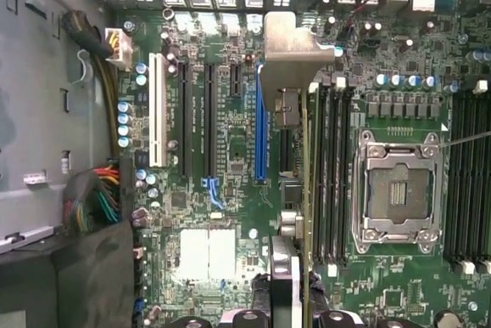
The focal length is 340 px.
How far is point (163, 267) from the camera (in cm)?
27.9
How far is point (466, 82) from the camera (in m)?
0.262
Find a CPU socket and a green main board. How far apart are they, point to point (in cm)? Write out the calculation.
CPU socket: pixel (396, 177), depth ≈ 27.8 cm
Green main board: pixel (393, 280), depth ≈ 28.9 cm
Offset in the image plane ≈ 8.9 cm
Depth offset = 28.9 - 27.8 = 1.1 cm
Distance = √(offset in the image plane² + depth offset²) = √(8.9² + 1.1²) = 9.0 cm
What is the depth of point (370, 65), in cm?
27.2
